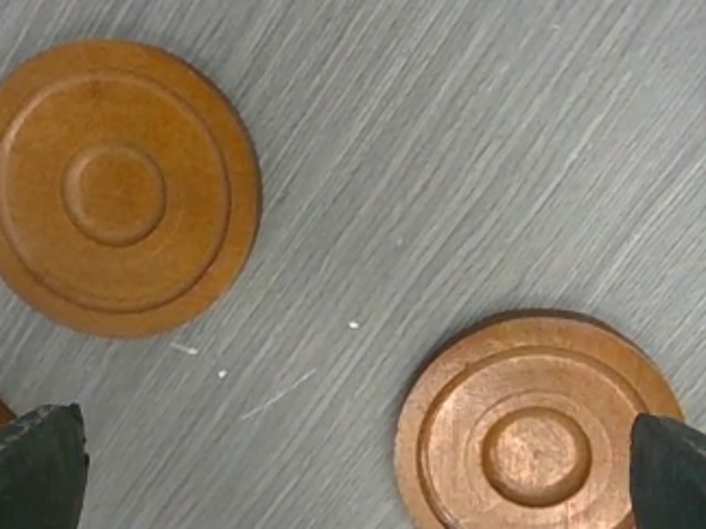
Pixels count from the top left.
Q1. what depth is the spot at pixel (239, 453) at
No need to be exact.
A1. 38 cm

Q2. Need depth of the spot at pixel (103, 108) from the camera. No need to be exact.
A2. 34 cm

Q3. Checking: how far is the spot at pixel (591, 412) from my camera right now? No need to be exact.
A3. 34 cm

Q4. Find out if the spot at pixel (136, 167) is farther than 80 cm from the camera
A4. No

